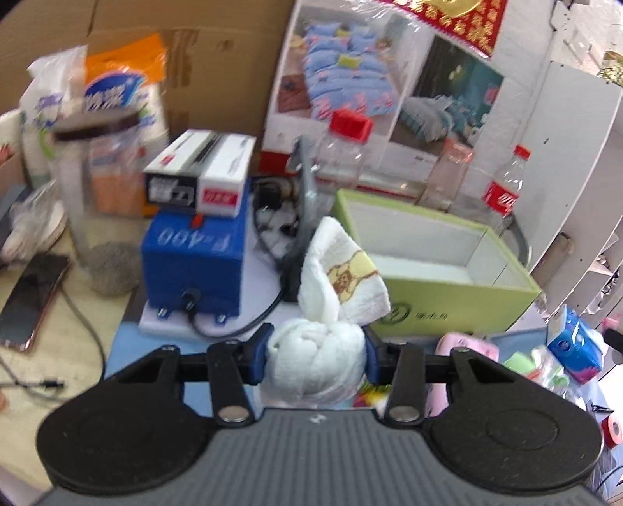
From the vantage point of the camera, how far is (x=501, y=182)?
1.398ft

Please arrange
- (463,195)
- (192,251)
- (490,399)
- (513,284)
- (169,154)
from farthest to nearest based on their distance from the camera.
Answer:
(463,195), (513,284), (169,154), (192,251), (490,399)

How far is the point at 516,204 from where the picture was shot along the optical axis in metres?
0.53

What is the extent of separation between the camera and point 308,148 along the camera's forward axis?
367 millimetres

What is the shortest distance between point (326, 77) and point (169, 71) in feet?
0.80

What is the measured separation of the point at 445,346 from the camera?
0.890 feet

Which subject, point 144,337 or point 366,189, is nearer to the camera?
point 144,337

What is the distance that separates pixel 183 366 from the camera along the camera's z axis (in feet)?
0.28

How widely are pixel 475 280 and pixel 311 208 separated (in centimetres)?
32.4

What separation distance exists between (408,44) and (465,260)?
1.255 feet

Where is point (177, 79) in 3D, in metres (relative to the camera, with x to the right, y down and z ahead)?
(-0.217, -0.274, 0.340)

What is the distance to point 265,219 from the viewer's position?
0.43 meters

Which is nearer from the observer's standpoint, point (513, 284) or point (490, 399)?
point (490, 399)

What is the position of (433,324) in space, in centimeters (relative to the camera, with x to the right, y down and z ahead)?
(13.4, 7.6, 31.9)

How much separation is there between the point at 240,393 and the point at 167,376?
0.03 m

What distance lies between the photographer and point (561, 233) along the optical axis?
0.62 meters

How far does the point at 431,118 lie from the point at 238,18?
0.37 metres

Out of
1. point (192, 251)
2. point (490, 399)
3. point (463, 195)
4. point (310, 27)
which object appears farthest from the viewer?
point (463, 195)

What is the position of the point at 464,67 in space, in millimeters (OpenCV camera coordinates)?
(258, -345, 390)

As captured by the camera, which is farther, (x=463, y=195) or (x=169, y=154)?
(x=463, y=195)

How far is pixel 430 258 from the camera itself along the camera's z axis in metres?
0.45

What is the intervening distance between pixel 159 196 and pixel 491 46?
60.1 cm

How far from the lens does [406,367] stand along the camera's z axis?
0.275 feet
